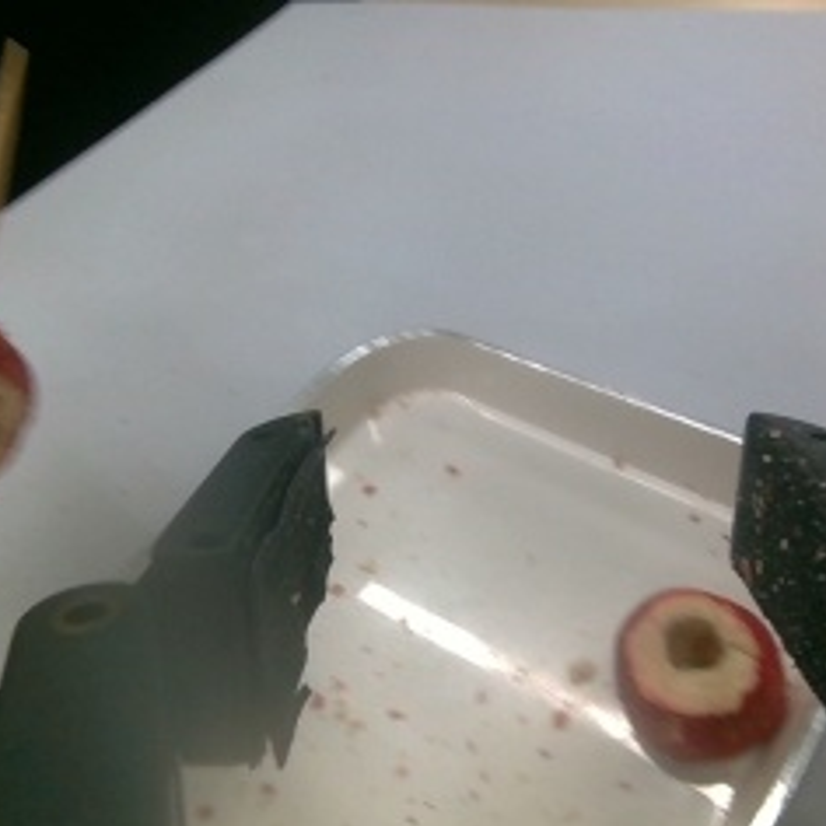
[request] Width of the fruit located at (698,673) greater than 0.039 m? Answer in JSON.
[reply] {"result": false}
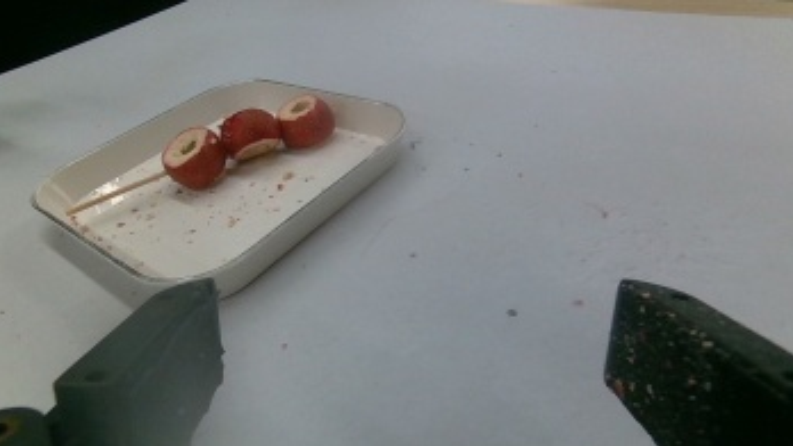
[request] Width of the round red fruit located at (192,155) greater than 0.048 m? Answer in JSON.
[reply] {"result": false}
